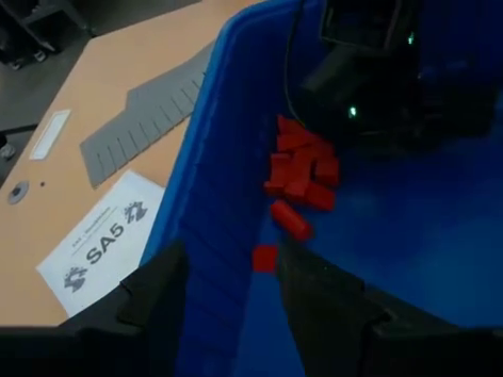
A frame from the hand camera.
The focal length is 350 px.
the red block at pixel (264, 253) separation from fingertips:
15 in
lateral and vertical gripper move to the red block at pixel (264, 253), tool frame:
right by 3 in; down by 7 in
